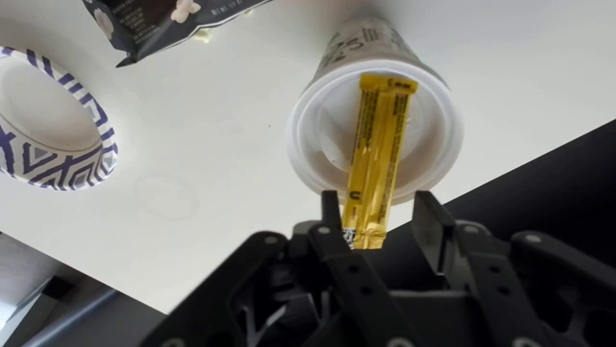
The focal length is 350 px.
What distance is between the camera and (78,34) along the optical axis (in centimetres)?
28.7

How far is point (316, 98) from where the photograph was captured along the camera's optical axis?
0.599 ft

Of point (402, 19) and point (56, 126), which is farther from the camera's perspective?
point (56, 126)

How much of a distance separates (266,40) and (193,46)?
6.0 cm

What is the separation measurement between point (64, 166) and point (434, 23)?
1.201 ft

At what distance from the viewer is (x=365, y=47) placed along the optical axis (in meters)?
0.188

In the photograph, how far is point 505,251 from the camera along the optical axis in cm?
12.0

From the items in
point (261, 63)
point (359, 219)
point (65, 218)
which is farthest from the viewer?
point (65, 218)

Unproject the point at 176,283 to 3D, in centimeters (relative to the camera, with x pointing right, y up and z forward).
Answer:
(-19.3, -15.7, 51.1)

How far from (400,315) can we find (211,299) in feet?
0.156

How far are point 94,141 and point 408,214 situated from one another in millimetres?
333

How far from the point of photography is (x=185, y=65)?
11.75 inches

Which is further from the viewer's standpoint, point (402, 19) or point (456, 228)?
point (402, 19)

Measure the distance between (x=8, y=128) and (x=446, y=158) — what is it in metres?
0.396

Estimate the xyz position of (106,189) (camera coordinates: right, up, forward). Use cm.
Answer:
(-23.1, -1.6, 40.0)

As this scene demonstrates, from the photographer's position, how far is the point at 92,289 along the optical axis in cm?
117.5

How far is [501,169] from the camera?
0.342 meters

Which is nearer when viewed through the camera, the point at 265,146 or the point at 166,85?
the point at 166,85

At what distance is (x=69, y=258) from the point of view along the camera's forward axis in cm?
49.0

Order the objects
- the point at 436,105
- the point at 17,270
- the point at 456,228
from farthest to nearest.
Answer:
the point at 17,270 → the point at 436,105 → the point at 456,228

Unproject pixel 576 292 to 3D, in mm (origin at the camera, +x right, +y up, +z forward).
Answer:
(76, -33, 100)

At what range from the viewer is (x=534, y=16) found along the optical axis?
0.254 m

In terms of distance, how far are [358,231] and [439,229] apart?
8.8cm
